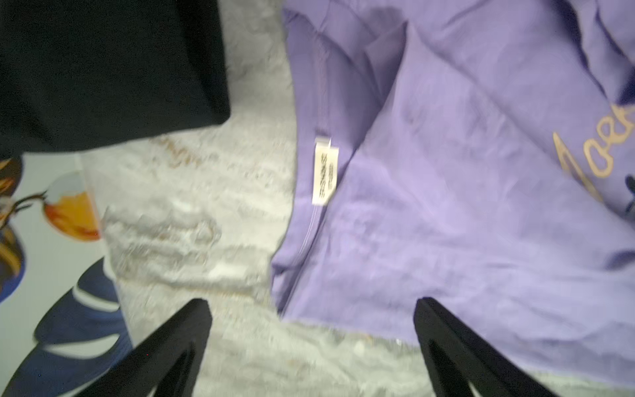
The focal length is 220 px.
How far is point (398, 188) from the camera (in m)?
0.161
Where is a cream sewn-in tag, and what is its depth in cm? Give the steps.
Pixel: (325, 172)
Edges: (323, 205), (327, 144)
Span in pixels = √((327 - 323)² + (205 - 144)²) = 61 px
Physical span ≈ 4.3 cm
Distance from the camera = focal length · physical span / span in pixels = 220 · 4.3 / 61 = 15.5 cm
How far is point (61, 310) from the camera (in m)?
0.215
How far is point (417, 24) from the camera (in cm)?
13.5
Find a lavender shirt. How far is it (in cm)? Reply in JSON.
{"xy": [457, 101], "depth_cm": 14.3}
